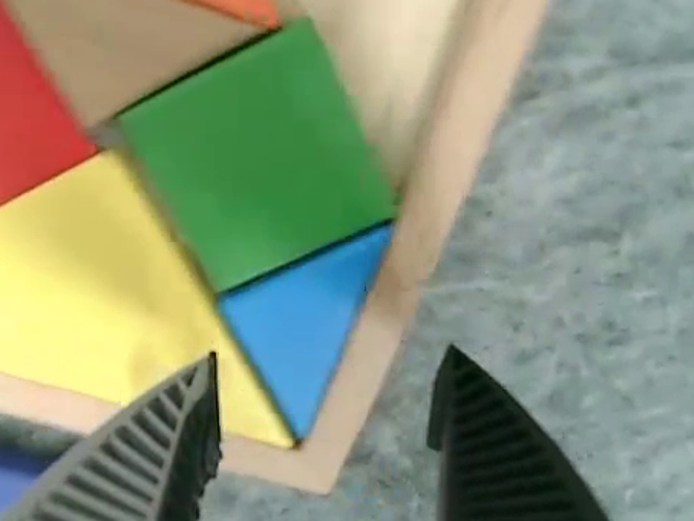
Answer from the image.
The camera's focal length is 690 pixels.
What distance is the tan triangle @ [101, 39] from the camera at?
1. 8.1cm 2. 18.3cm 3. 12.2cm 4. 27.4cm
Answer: 3
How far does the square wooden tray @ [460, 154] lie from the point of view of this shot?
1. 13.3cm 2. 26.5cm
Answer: 1
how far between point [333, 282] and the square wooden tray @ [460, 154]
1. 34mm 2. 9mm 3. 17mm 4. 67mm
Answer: 1
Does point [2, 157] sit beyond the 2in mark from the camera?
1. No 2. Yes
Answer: 2
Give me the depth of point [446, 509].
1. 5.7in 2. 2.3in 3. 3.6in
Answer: 3
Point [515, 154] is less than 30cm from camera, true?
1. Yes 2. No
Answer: 1
